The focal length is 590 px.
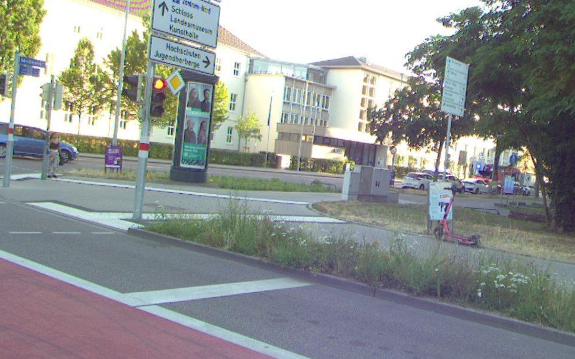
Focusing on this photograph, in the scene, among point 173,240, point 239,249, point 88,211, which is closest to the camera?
point 239,249

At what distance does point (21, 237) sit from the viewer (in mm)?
9589

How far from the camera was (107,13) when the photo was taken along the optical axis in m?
61.0

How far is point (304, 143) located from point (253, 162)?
11.8m

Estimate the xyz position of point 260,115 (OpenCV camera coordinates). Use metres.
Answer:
(-3.24, -7.93, 75.87)

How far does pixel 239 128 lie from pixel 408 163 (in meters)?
25.8

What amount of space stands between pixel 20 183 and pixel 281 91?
185 feet

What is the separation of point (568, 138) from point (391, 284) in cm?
1390

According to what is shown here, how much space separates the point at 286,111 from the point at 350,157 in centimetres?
991

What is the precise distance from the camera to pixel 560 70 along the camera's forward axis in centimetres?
1402

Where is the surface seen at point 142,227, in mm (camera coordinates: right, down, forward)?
(-2819, 923, 12031)

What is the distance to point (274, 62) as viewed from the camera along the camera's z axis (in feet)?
257

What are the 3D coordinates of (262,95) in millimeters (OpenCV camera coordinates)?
(-2998, -10256, 75809)

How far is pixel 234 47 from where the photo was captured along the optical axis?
75.6 meters

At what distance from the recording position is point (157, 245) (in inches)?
419

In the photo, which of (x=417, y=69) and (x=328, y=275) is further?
(x=417, y=69)

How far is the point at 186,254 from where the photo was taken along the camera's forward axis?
9930mm

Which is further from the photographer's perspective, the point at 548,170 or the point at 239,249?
the point at 548,170

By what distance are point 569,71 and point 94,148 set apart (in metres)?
36.2

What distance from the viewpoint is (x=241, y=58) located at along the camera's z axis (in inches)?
3018

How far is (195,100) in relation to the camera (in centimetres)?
2455

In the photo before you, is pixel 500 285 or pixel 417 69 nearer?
pixel 500 285

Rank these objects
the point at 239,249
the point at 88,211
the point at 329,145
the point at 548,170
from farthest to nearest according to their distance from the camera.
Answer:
the point at 329,145
the point at 548,170
the point at 88,211
the point at 239,249
